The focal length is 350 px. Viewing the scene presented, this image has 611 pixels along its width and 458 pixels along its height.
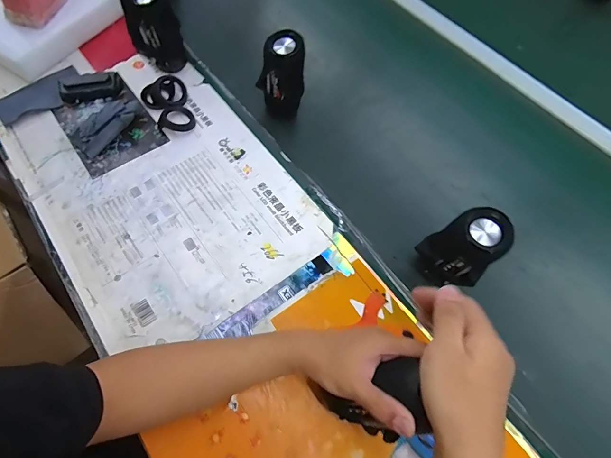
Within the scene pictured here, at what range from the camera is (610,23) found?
104.0 cm

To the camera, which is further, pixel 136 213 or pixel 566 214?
pixel 566 214

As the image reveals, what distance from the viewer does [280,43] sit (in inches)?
21.61

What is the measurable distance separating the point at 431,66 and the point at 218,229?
0.692 meters

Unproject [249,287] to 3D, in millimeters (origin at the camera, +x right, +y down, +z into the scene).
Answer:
(-84, 84, 502)

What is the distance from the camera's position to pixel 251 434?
42.1 cm

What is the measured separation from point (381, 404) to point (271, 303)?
21.3 centimetres

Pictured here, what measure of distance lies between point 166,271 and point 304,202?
0.786 ft

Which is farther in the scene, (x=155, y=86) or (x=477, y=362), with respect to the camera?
(x=155, y=86)

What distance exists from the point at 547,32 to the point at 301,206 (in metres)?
1.024

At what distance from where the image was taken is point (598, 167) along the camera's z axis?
2.744ft

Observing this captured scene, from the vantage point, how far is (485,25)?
118.8 cm

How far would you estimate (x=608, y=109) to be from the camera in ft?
3.856

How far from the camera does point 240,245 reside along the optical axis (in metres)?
0.530

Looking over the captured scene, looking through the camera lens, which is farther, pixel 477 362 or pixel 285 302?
pixel 285 302

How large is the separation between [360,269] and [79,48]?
708 mm

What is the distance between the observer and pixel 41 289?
21.33 inches

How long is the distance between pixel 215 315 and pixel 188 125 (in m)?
0.343

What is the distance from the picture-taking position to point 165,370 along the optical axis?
0.367 m

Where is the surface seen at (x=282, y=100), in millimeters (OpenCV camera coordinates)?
(-44, -228, 621)

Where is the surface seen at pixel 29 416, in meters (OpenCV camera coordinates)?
(-0.219, 0.148, 0.255)

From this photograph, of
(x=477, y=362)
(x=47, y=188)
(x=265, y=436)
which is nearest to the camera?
(x=477, y=362)

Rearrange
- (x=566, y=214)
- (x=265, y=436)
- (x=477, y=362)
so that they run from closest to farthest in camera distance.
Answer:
1. (x=477, y=362)
2. (x=265, y=436)
3. (x=566, y=214)
